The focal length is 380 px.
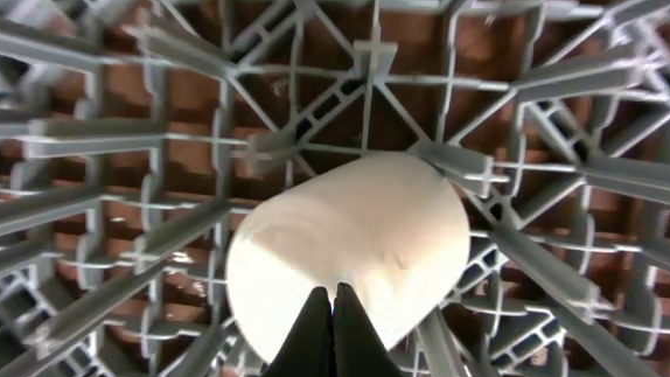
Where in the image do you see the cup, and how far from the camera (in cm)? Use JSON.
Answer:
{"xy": [351, 251], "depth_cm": 11.1}

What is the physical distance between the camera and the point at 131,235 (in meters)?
0.23

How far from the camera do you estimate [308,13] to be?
185 mm

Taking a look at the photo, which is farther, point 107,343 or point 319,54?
point 107,343

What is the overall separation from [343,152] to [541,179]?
10.3cm

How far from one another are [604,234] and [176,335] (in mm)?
244

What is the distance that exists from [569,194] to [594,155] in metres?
0.02

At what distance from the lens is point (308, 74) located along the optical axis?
18.7 centimetres

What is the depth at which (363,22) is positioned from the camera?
190mm

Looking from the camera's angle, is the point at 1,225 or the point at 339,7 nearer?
the point at 1,225

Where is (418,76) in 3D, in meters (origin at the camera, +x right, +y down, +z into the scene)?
(0.041, -0.055, 0.185)

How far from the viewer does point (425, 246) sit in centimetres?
13.2

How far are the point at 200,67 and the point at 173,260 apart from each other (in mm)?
120

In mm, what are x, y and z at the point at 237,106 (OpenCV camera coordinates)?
(-53, -45, 204)

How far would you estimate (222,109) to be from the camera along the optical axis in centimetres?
19.4

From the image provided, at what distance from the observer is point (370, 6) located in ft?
0.60

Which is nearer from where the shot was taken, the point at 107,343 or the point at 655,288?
the point at 655,288

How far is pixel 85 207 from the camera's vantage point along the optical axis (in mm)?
204
